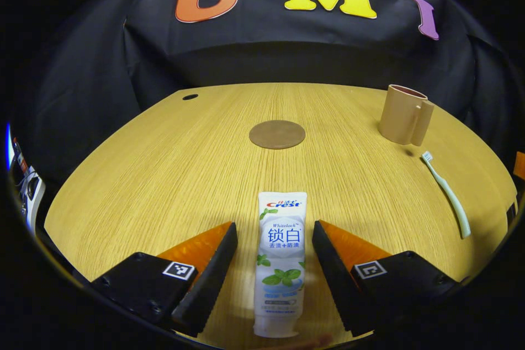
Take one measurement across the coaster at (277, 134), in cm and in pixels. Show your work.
Actual span ≈ 8.4 cm
Edge pixels: (249, 134), (305, 134)
Span in the image = 305 − 249 = 56 px
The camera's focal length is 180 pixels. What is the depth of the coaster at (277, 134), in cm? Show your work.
Distance = focal length × actual span ÷ span in the image = 180 × 8.4 ÷ 56 = 27.0 cm
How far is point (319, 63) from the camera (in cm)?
51.0
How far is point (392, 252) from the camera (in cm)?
10.6
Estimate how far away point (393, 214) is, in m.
0.138
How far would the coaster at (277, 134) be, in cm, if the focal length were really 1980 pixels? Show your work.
Distance = focal length × actual span ÷ span in the image = 1980 × 8.4 ÷ 56 = 297.0 cm
